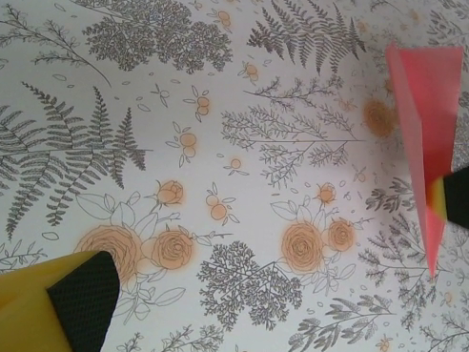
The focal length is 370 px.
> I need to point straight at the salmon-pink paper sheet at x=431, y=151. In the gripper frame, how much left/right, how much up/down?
Right: 11.8 cm, down: 8.1 cm.
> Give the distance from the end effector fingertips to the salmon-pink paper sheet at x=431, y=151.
Approximately 25.1 cm.
